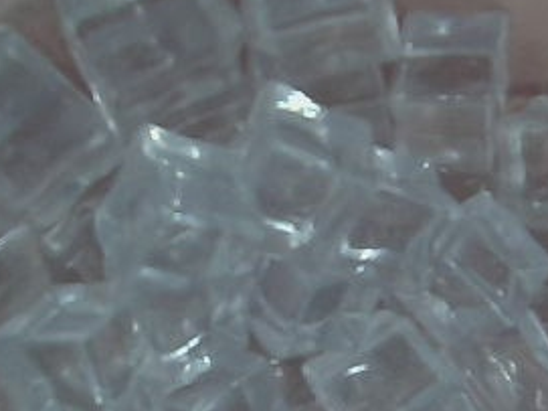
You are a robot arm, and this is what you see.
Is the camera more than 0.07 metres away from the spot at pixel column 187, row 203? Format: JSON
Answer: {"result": true}
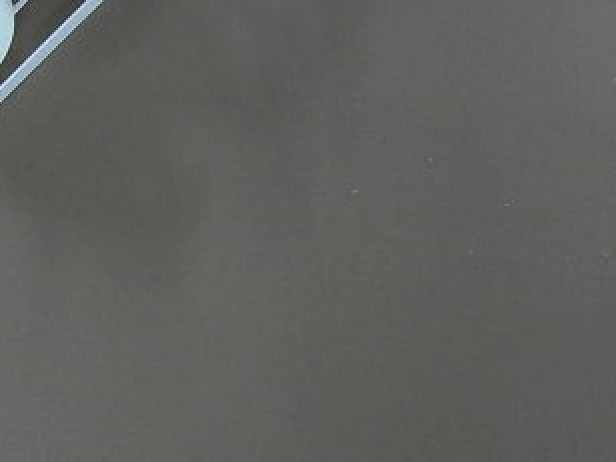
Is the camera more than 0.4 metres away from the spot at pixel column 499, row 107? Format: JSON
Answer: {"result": true}
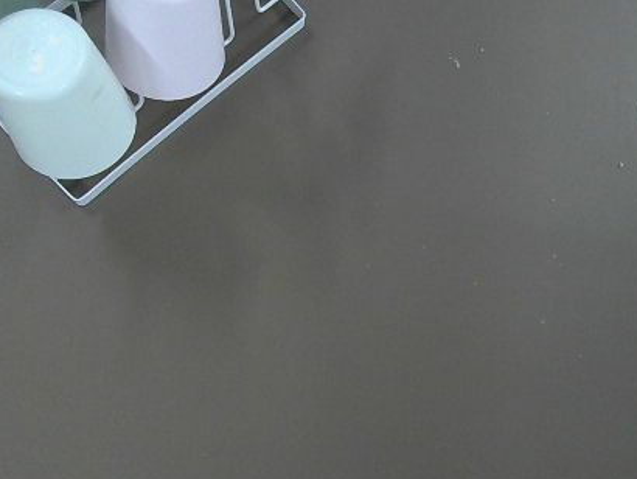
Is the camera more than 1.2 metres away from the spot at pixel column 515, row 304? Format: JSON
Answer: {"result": false}
